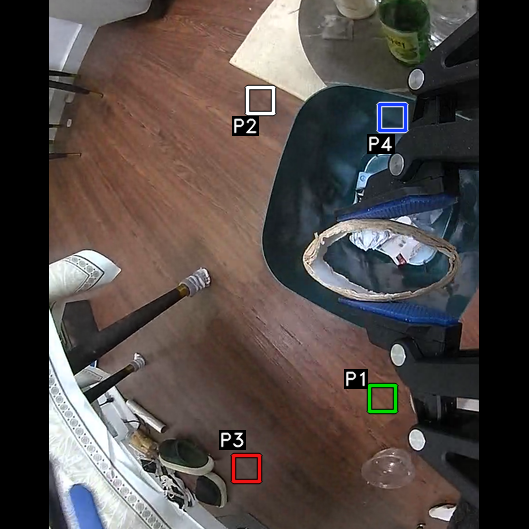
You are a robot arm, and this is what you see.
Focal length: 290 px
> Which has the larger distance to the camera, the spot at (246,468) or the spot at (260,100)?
The spot at (246,468)
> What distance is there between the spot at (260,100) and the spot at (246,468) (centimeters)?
113.3 cm
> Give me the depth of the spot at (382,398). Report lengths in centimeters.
55.7 cm
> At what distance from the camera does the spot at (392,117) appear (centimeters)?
28.5 cm
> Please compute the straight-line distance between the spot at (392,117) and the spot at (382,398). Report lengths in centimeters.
56.0 cm
